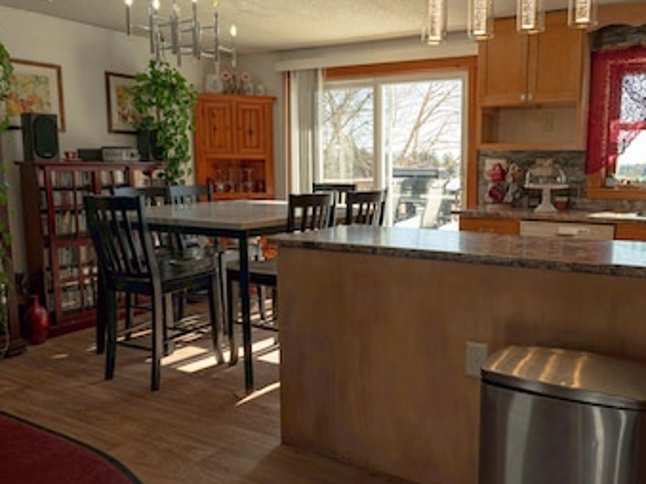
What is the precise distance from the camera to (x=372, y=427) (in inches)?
85.1

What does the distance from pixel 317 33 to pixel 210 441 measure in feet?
11.6

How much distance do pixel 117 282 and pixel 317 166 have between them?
9.18 ft

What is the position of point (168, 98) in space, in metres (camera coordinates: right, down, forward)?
(-1.20, -1.17, 4.82)

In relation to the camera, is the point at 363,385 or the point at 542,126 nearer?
the point at 363,385

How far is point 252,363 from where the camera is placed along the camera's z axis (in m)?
3.30

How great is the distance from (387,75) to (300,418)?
11.7ft

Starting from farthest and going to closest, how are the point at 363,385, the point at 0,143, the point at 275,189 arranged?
the point at 275,189, the point at 0,143, the point at 363,385

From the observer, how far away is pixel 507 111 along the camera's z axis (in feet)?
13.8

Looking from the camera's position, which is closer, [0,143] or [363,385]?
[363,385]

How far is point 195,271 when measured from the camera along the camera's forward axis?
338 cm

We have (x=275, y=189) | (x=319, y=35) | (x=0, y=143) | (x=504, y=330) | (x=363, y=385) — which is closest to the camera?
(x=504, y=330)

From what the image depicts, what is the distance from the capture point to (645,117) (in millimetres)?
3559

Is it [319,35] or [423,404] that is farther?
[319,35]

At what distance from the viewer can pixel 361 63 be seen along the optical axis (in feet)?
16.9

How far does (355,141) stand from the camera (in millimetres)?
5440

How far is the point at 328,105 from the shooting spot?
557cm

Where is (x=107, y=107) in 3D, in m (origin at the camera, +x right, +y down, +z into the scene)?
(-1.74, -1.12, 5.04)

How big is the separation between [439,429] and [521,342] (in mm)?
487

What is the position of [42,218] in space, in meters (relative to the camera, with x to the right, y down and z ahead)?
(-1.90, -0.17, 4.31)

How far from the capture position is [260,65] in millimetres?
5847

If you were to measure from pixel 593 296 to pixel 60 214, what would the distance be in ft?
12.8

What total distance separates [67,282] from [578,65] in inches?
157
